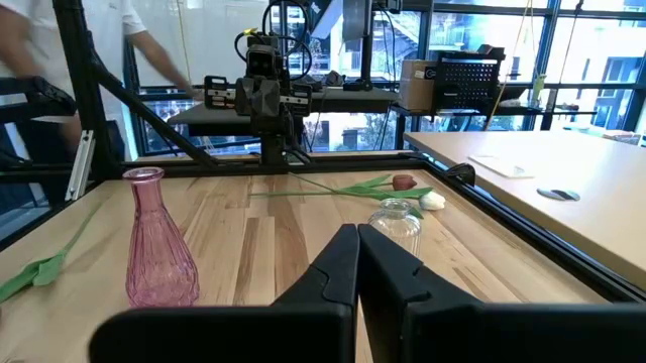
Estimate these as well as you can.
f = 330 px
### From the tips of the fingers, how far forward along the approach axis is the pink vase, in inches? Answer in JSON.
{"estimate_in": 6.9}

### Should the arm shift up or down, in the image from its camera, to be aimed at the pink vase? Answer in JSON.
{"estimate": "down"}

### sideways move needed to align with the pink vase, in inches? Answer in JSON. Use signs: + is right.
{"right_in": -7.0}

